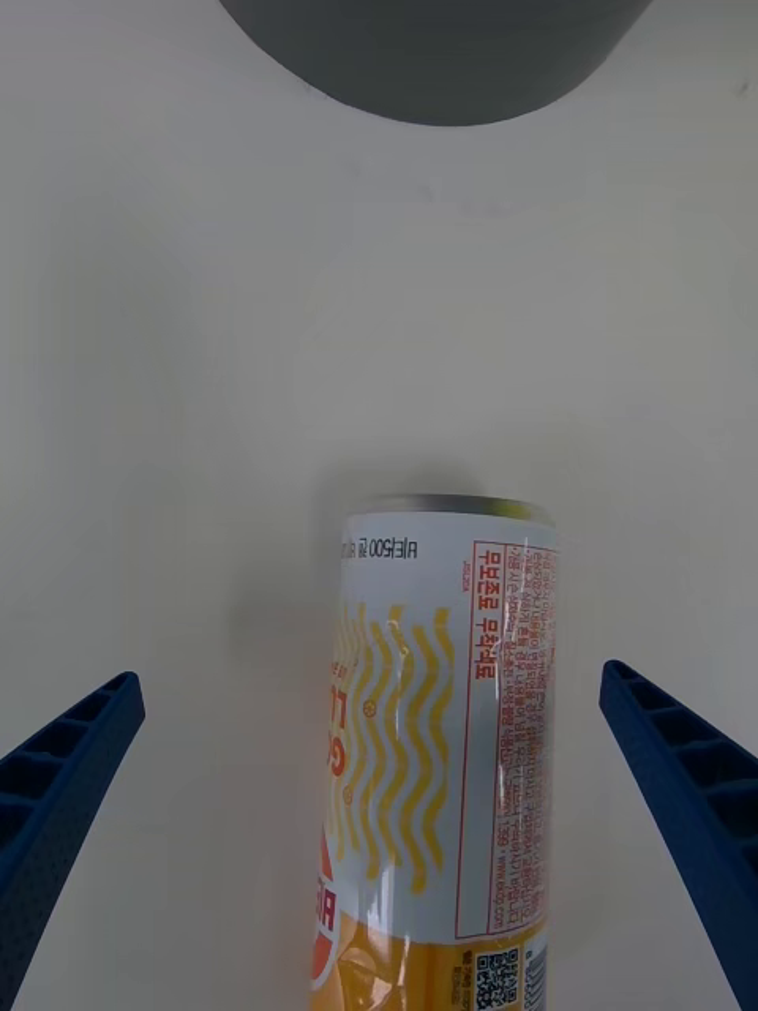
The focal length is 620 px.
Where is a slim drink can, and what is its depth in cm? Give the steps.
Location: (435, 744)
Endpoints: (329, 750), (550, 756)
Apparent span = √((550 - 329)² + (756 - 750)²) = 221 px
Actual span ≈ 4.8 cm
Distance from the camera = focal length × actual span / apparent span = 620 × 4.8 / 221 = 13.5 cm
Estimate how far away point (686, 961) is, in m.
0.173
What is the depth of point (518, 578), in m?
0.130
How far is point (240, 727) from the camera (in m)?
0.163
